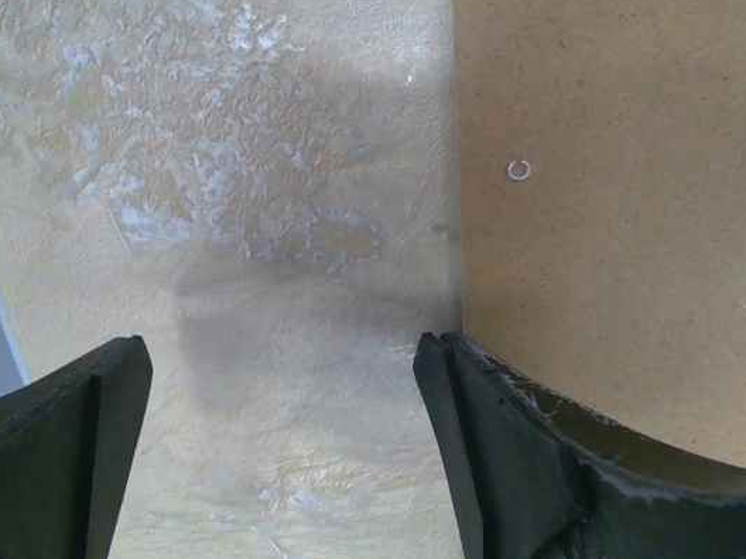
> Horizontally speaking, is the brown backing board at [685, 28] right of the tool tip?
Yes
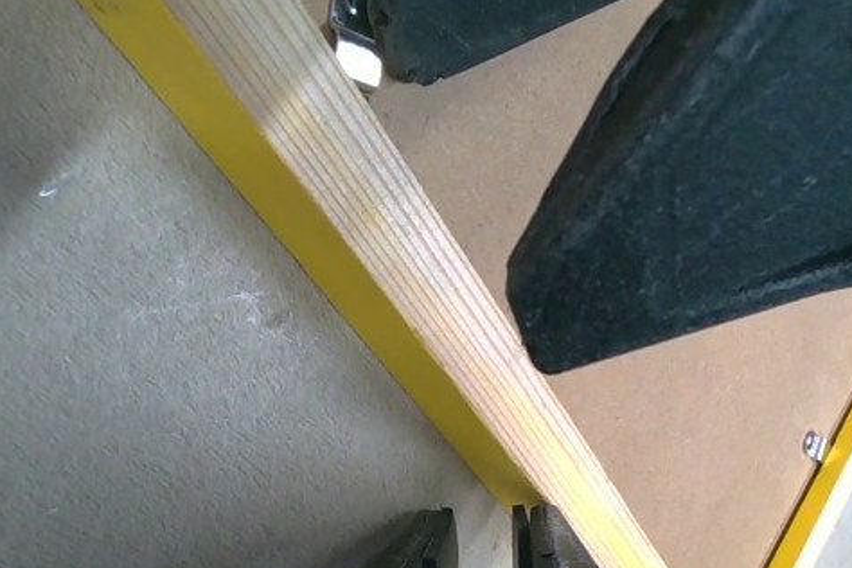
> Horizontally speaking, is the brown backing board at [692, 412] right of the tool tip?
Yes
